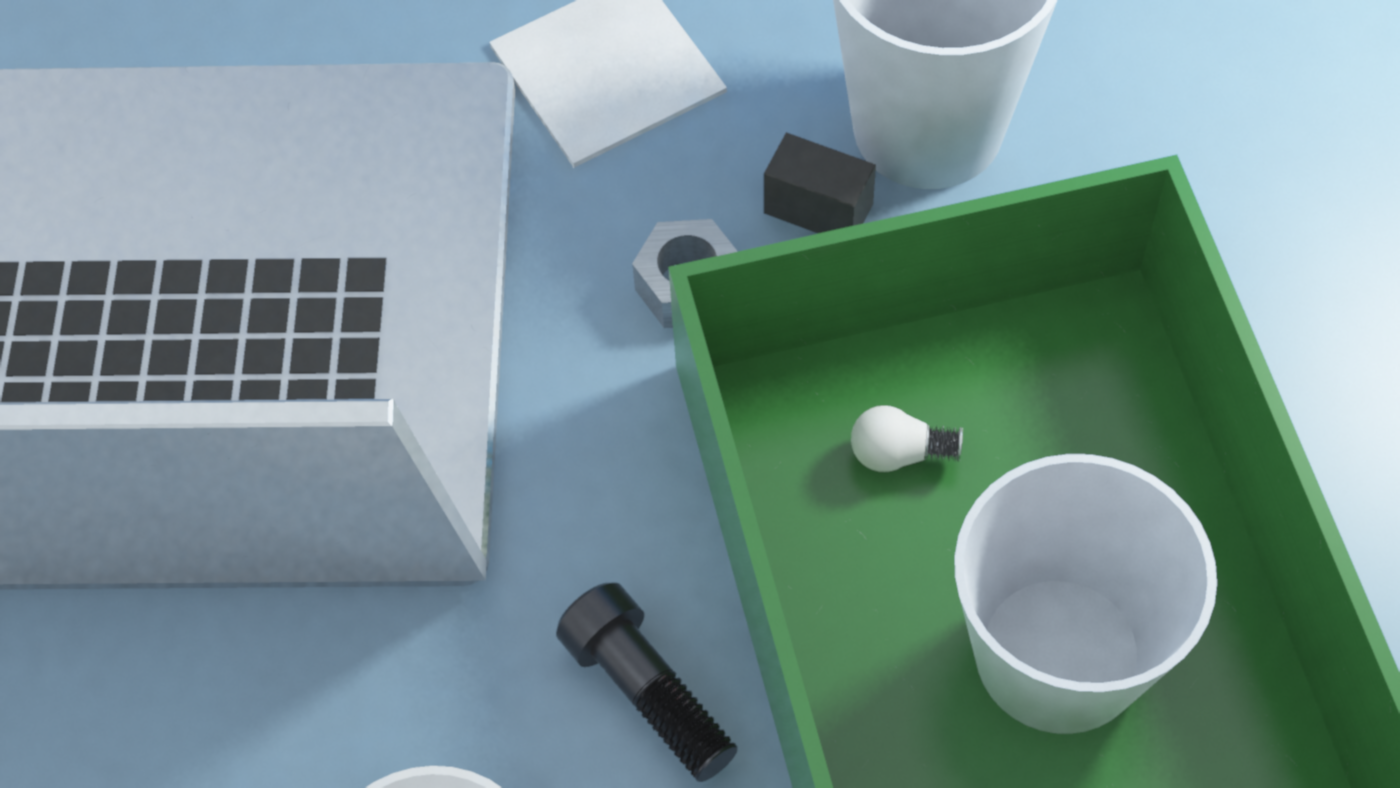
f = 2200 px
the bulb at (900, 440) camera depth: 0.839 m
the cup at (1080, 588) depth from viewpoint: 0.827 m
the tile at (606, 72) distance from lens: 0.955 m
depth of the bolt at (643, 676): 0.796 m
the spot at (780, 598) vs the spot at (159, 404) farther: the spot at (780, 598)
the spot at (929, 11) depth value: 0.924 m
